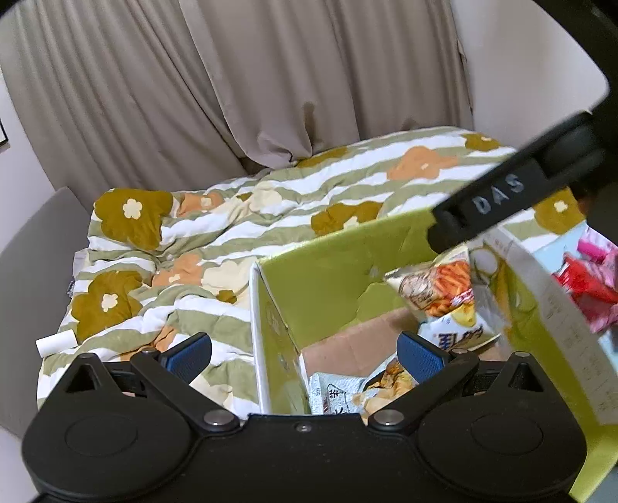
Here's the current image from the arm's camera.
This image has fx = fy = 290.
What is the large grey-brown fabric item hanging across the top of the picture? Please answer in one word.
Curtain
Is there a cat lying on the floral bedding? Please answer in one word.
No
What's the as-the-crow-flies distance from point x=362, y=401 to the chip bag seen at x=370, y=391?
About 11 mm.
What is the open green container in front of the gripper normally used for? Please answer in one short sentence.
It is normally used for storing or carrying items.
